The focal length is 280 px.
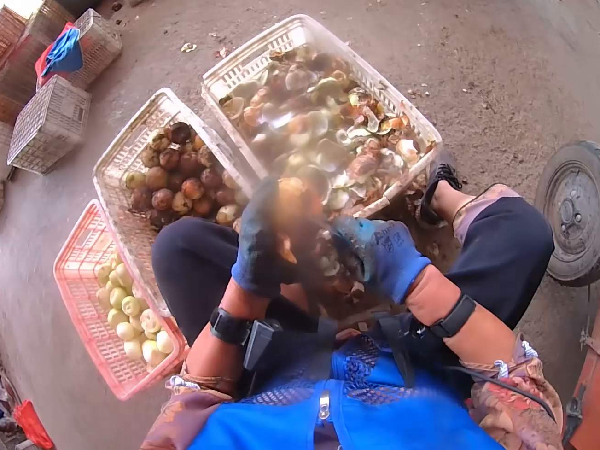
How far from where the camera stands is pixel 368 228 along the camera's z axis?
328 millimetres

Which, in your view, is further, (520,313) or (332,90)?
(332,90)

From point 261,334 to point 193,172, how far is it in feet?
1.943

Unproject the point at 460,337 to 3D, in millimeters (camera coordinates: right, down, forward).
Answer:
(191, 135, 280)

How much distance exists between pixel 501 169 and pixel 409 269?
0.652 m

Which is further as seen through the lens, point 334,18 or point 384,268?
point 334,18

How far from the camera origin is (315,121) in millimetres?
615

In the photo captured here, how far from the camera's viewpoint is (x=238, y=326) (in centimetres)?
33.3

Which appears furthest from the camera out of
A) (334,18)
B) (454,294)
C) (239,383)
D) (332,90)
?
(334,18)

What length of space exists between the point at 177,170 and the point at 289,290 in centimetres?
46.6

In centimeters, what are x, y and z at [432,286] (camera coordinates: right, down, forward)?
(15.8, 7.4, 30.8)

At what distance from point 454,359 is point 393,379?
8.3cm

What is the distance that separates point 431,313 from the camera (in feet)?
0.983

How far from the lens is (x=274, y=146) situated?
0.614 metres

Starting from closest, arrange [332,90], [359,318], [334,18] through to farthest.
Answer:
1. [332,90]
2. [359,318]
3. [334,18]

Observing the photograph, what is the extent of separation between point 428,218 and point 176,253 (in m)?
0.602

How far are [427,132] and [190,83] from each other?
87.4cm

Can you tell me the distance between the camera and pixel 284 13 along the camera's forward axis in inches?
35.29

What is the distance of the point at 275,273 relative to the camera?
35.6 centimetres

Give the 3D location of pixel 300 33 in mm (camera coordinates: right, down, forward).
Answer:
(0, -533, 659)

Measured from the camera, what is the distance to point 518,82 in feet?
2.215

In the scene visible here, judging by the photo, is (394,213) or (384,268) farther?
(394,213)

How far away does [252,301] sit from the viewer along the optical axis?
33.6cm
